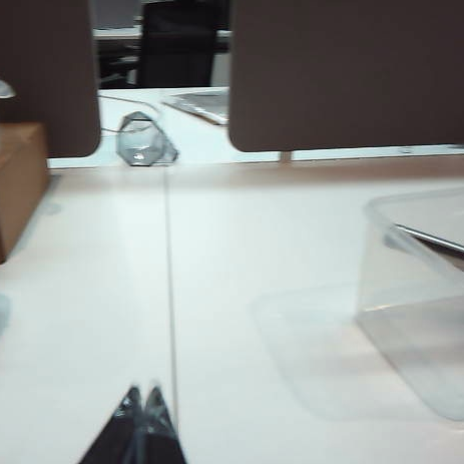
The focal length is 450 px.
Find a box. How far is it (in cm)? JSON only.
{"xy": [429, 313], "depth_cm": 39.6}
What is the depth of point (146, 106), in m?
1.121
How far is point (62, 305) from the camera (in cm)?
40.9
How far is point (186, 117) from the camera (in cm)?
103.6
